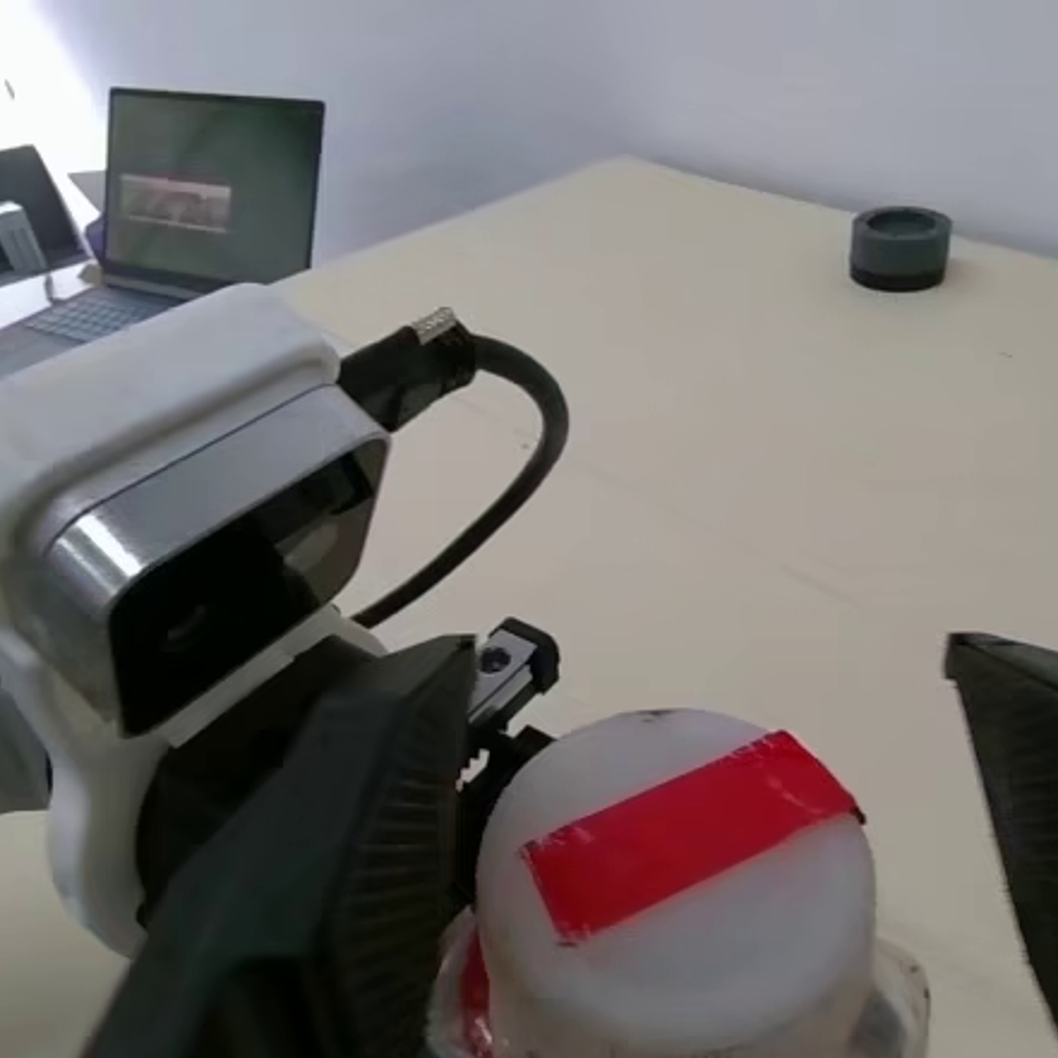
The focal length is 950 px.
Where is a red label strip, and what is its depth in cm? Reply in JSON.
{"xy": [624, 857], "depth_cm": 9.8}
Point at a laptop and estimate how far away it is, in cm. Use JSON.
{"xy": [209, 173], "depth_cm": 93.8}
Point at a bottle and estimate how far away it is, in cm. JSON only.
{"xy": [668, 977], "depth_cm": 9.1}
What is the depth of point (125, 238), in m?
0.974
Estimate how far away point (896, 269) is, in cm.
60.1
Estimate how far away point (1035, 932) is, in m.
0.083
